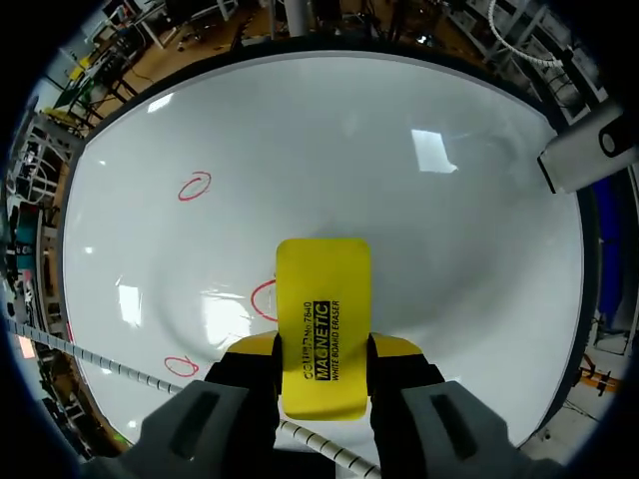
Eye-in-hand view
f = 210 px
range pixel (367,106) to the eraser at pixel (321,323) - 16.3cm.
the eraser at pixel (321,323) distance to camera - 9.1cm.
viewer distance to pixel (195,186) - 14.2cm.
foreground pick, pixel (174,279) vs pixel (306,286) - Pixel (306,286).
